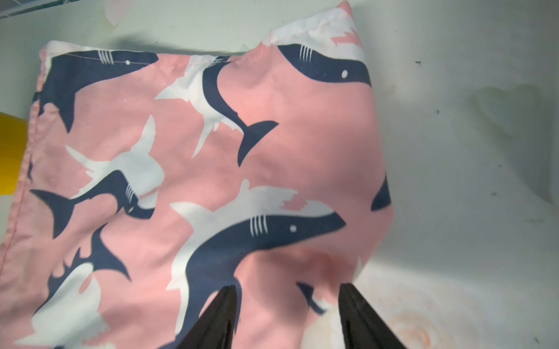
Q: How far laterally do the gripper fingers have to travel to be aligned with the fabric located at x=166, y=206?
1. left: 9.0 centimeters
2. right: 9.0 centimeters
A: 1
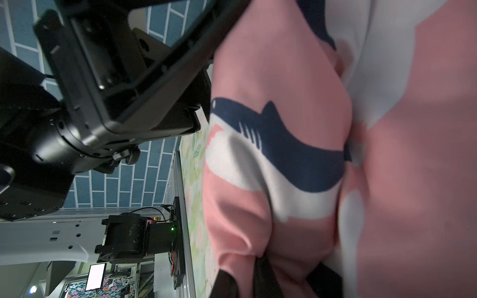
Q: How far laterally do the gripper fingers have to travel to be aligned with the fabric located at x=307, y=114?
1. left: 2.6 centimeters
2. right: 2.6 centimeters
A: 2
